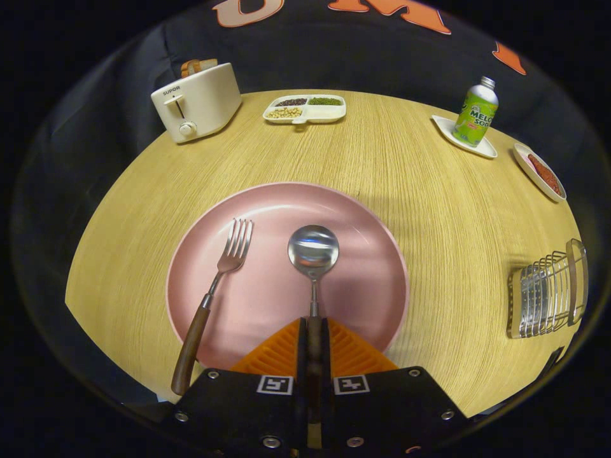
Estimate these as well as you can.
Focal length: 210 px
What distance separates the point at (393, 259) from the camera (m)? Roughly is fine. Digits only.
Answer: 0.16
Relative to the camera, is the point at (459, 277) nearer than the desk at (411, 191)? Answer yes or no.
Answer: yes
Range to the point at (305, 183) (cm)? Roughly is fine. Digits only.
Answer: 20
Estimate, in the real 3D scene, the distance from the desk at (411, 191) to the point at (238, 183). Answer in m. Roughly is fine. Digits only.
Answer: 0.22
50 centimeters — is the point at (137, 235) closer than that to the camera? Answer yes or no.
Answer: yes
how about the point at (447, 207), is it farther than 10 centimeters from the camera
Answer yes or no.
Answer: yes
